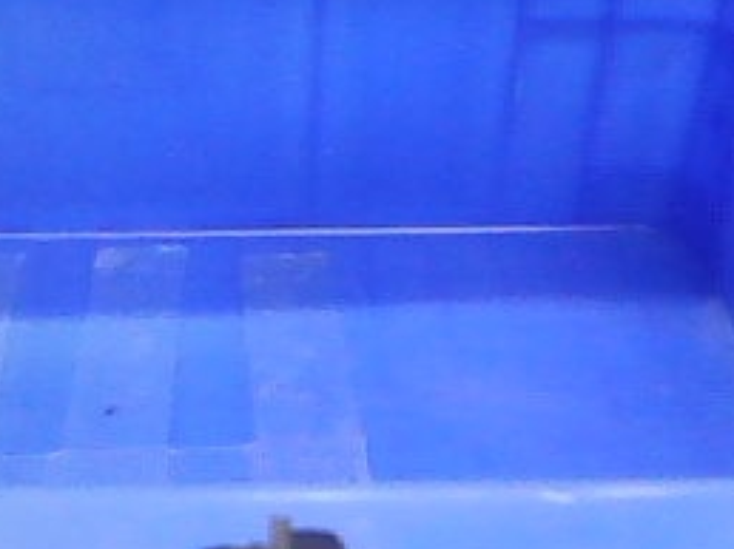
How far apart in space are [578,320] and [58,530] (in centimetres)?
31.6

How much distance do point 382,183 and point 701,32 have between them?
11.1 cm

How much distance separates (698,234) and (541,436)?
11.1cm

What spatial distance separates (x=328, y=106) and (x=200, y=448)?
126mm

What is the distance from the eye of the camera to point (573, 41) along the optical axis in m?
0.448

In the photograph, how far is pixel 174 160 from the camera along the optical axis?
1.491 ft

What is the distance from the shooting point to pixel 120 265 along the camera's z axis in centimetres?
45.3

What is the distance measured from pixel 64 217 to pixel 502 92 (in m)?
0.151

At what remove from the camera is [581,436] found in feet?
1.304

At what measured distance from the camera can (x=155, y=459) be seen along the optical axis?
0.381m

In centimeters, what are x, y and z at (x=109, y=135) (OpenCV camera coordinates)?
(-8.4, -4.5, 44.7)

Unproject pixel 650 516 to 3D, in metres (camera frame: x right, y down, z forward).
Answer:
(0.030, 0.026, 0.152)

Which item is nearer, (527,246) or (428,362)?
(428,362)

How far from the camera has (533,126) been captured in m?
0.463

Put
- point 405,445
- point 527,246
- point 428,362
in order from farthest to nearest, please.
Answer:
point 527,246 → point 428,362 → point 405,445

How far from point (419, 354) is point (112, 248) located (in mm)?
112

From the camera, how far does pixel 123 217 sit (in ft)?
1.523

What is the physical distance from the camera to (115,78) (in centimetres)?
43.6

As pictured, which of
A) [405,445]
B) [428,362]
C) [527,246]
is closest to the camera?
[405,445]

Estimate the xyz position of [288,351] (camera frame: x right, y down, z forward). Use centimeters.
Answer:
(-2.4, 2.3, 42.2)

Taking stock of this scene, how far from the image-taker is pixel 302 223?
1.551ft

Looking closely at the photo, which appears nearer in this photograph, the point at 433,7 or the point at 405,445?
the point at 405,445
